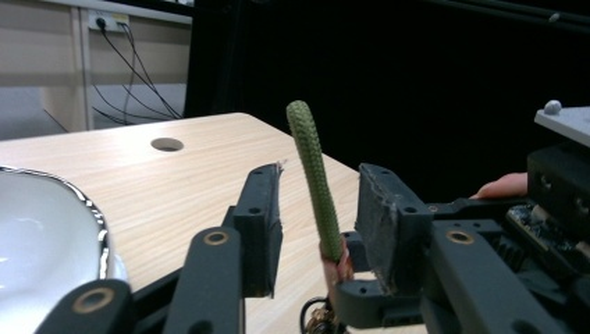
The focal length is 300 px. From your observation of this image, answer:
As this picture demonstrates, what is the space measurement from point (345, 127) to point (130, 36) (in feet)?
3.674

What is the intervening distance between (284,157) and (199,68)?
3.201 feet

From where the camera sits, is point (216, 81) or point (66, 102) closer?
point (216, 81)

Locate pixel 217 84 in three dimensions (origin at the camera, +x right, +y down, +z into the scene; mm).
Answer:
(-354, -381, 1385)

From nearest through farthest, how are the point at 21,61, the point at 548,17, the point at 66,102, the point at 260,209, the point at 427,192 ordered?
the point at 260,209 < the point at 548,17 < the point at 427,192 < the point at 21,61 < the point at 66,102

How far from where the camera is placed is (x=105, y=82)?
146.8 centimetres

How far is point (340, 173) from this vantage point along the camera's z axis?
1.768 ft

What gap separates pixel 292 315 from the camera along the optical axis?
268 millimetres

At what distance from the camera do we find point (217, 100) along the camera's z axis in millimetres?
1409

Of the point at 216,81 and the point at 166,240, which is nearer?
the point at 166,240

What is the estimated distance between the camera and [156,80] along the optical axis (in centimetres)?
164.0

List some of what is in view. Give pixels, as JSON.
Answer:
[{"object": "cord", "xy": [315, 178]}]

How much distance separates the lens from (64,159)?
38.7 centimetres

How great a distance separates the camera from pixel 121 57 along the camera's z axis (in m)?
1.453

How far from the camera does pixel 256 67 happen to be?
133.4cm

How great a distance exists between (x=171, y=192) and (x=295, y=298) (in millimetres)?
204

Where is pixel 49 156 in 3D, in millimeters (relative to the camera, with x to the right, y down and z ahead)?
(-316, -14, 385)

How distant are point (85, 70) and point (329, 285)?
5.416 ft
